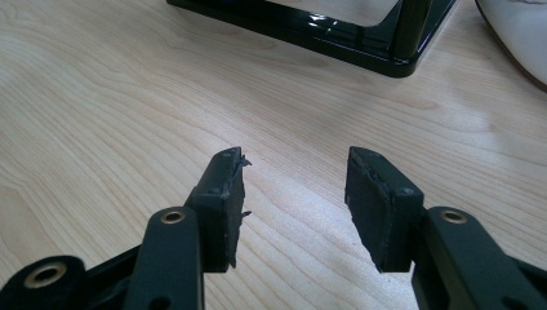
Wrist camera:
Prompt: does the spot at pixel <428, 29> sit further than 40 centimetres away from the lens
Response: no

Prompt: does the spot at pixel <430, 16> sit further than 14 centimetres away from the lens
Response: yes

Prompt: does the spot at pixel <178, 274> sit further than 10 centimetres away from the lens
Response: no

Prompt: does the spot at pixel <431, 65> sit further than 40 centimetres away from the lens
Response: no

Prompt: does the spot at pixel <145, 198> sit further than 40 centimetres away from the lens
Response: no

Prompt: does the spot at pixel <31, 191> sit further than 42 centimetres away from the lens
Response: no

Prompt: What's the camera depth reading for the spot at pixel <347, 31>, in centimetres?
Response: 21.5

